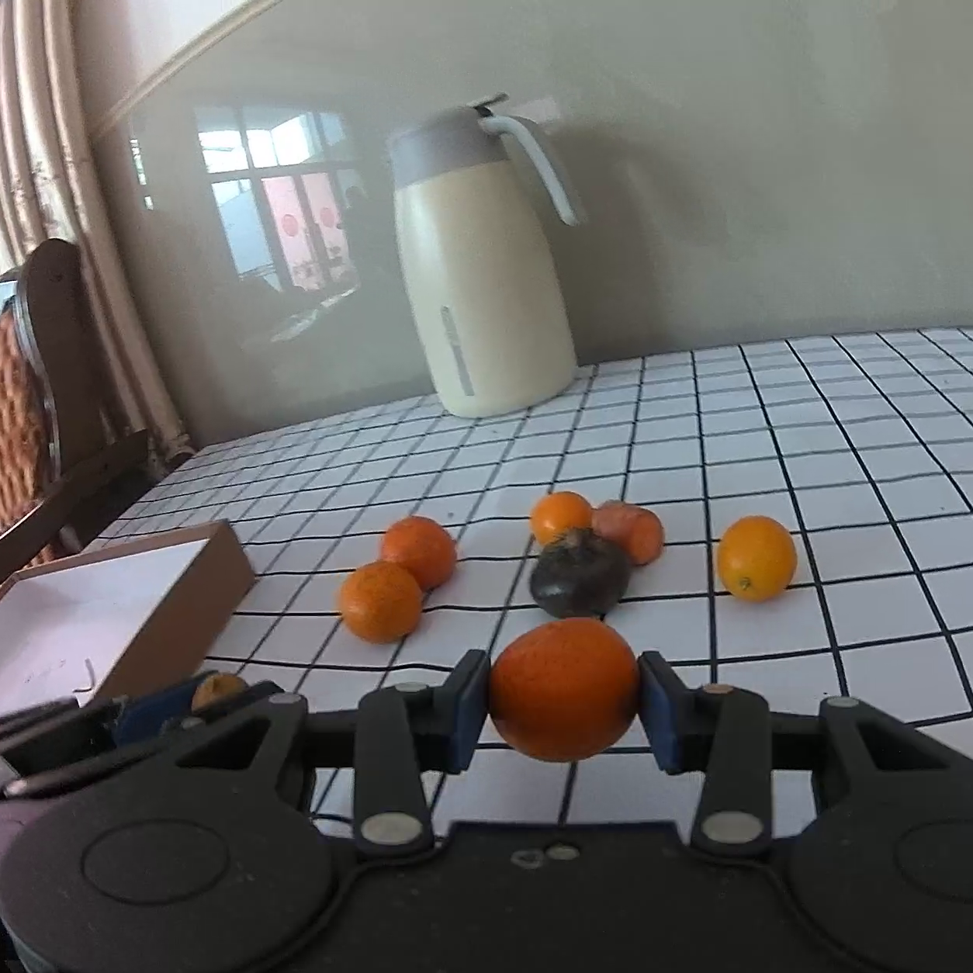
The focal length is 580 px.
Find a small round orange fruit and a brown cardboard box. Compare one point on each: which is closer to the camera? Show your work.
Small round orange fruit: at (756, 555), depth ≈ 21.8 cm
Brown cardboard box: at (171, 642), depth ≈ 25.4 cm
Comparison: 21.8 < 25.4
Closer to the camera: small round orange fruit
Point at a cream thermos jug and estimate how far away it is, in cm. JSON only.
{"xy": [472, 247], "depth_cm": 41.9}
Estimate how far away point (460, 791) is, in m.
0.183
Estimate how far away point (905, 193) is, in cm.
42.6
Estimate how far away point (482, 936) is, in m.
0.042
